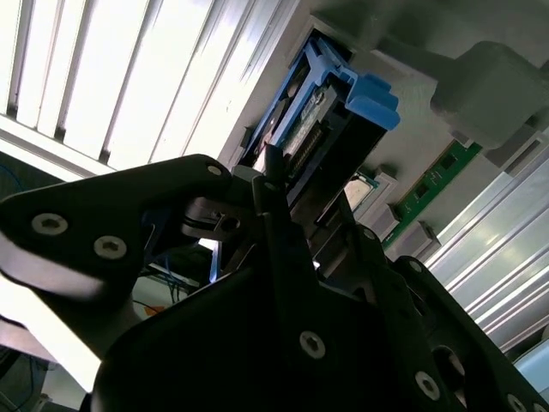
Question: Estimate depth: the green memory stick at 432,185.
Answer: approximately 0.27 m

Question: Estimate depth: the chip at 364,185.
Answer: approximately 0.28 m

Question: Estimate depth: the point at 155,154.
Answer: approximately 0.29 m

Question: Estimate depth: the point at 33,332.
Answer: approximately 0.07 m

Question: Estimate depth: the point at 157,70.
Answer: approximately 0.26 m

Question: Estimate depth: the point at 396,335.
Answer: approximately 0.08 m

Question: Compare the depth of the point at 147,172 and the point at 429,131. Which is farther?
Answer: the point at 429,131

